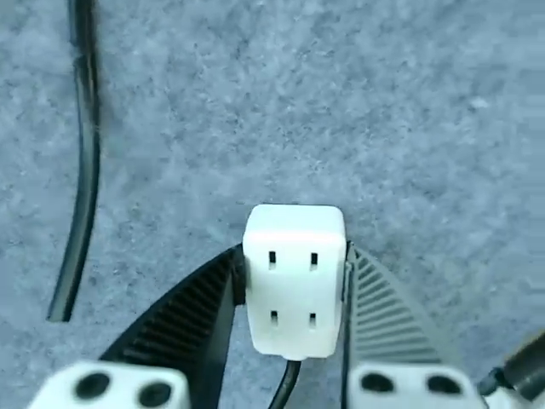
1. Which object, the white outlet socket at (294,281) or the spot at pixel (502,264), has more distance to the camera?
the spot at pixel (502,264)
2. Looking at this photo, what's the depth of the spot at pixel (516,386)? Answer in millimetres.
155 millimetres
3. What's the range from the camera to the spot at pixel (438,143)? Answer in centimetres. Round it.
12 centimetres
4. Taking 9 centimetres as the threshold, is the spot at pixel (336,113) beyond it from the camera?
yes
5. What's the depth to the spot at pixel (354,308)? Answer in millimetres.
97 millimetres
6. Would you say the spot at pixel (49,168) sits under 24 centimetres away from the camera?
yes
